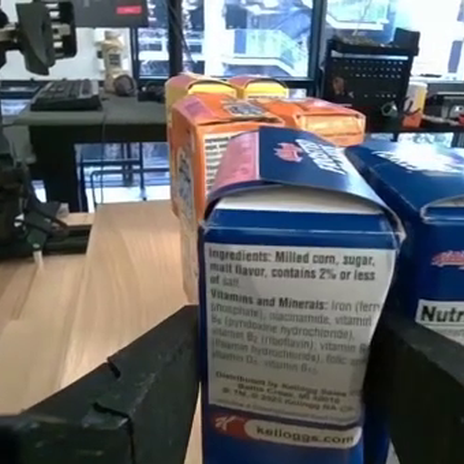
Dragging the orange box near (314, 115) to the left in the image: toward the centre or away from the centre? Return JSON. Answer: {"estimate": "toward the centre"}
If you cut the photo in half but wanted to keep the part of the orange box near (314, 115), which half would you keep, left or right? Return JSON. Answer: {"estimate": "right"}
